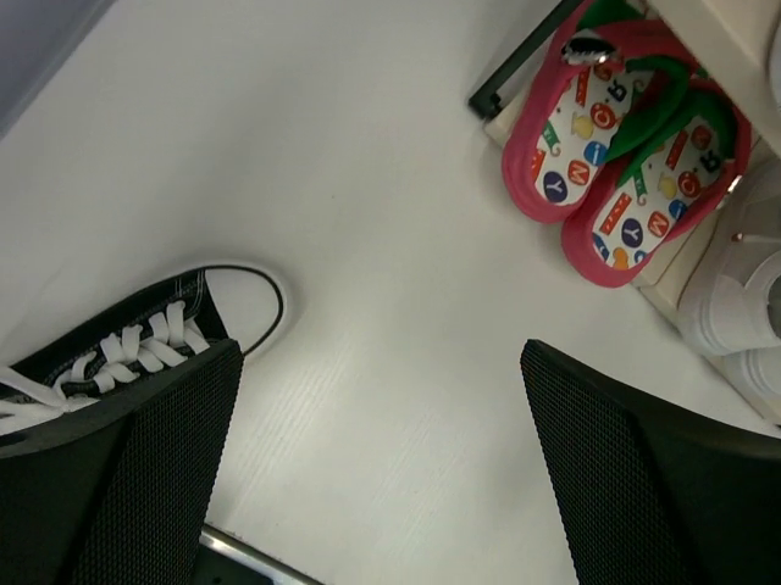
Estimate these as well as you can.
* **the black sneaker separation from fingertips (m):** 0.244
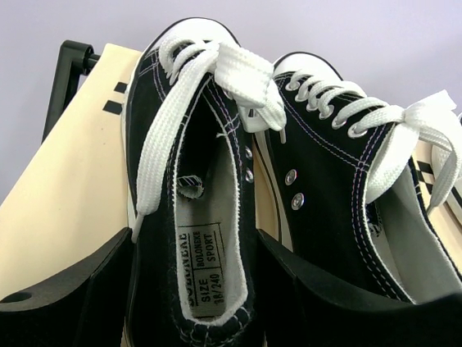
* **the black sneaker seen at (351,215) separation from fingertips (m):** 0.069
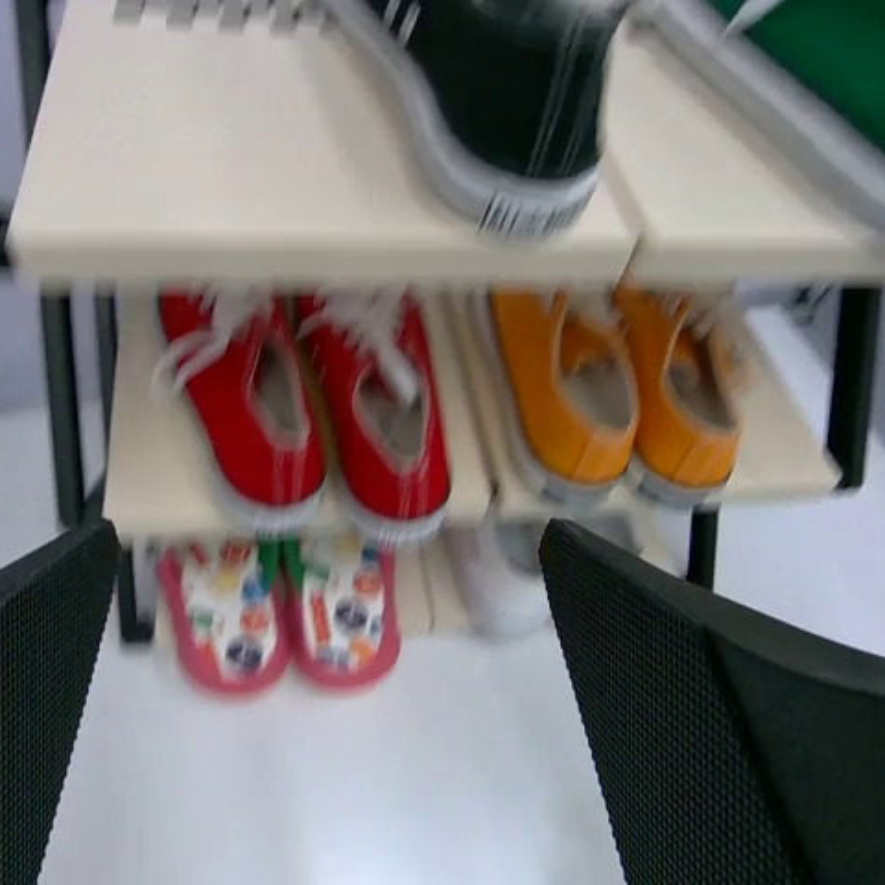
* **the black sneaker seen at (500,78) separation from fingertips (m):** 0.163
